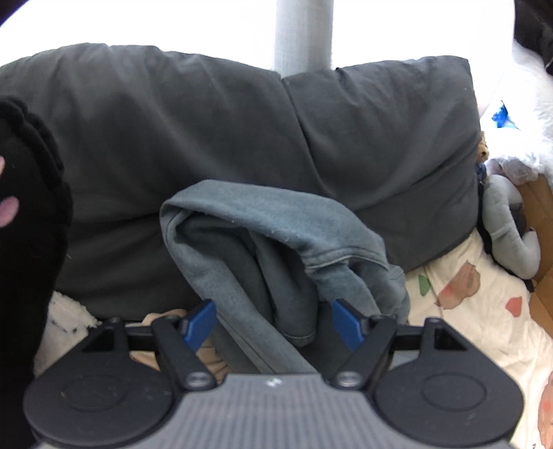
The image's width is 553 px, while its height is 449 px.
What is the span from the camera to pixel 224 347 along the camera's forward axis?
0.283 meters

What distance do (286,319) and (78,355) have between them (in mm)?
234

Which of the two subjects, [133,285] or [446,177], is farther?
[446,177]

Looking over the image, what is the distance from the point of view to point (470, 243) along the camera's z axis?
49.9 centimetres

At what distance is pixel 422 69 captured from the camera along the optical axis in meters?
0.337

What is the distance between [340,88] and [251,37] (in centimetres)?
17.0

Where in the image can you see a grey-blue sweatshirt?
(276, 249)

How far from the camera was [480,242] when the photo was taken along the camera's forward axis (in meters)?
0.502

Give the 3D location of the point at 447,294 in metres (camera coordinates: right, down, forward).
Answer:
(0.386, 0.119, 0.471)

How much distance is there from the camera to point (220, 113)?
249mm

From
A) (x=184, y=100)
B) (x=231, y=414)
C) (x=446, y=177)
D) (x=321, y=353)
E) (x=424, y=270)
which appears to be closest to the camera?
(x=231, y=414)

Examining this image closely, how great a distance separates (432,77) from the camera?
0.340 m

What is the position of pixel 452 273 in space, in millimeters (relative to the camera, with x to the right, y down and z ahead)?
(409, 75, 483)

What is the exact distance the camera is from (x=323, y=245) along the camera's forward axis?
0.701ft

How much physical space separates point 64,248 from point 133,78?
0.187 m

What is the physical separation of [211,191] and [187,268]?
0.078 meters

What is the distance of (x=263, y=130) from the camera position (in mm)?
272

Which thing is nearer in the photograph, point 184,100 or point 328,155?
point 184,100

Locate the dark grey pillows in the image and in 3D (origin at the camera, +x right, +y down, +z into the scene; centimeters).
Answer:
(207, 137), at (-7.2, -11.0, 25.3)
